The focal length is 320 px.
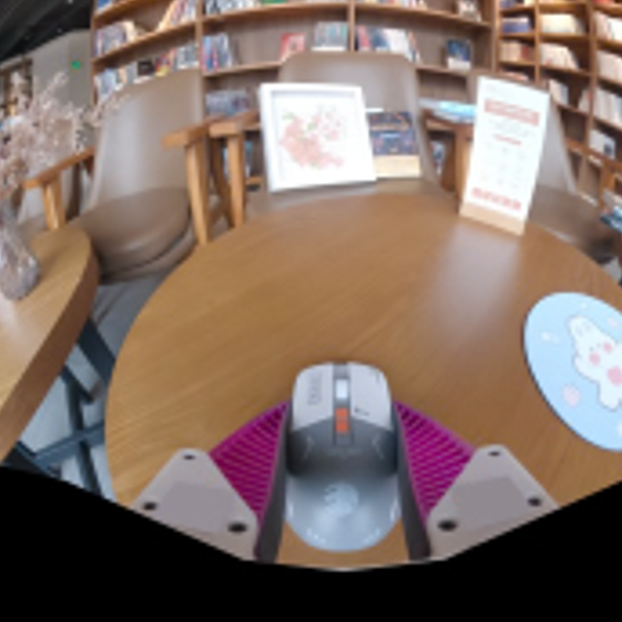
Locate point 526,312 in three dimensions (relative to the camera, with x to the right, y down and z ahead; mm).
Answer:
(214, 6, 265)

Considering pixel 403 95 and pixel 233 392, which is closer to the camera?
pixel 233 392

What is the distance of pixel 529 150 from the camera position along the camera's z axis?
30.9 centimetres

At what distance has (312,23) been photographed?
1.320 metres

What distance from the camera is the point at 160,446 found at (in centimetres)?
19.0

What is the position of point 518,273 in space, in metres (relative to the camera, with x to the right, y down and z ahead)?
(0.244, -0.041, 0.314)

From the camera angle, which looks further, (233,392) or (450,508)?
(233,392)

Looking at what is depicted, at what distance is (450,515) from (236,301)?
26.7 cm

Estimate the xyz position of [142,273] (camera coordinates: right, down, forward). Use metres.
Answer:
(-0.403, -0.081, 0.674)

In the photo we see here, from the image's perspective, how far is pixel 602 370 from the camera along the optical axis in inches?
7.62

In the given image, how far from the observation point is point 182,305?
0.301 meters

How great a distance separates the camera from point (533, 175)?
1.070 ft

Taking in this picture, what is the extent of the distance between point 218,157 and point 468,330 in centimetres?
104.0

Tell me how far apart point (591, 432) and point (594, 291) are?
0.222 m

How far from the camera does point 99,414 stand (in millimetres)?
757

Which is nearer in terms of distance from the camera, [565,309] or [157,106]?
[565,309]

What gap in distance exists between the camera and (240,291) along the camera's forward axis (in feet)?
1.029

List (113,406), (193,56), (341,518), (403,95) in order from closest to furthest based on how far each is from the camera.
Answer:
1. (341,518)
2. (113,406)
3. (403,95)
4. (193,56)

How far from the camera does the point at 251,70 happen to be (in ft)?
4.972

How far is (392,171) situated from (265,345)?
2.346 feet

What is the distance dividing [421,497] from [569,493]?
0.547ft

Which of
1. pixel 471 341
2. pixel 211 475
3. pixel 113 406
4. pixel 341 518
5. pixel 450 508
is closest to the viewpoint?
pixel 450 508

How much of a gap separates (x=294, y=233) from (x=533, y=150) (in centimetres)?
35.0
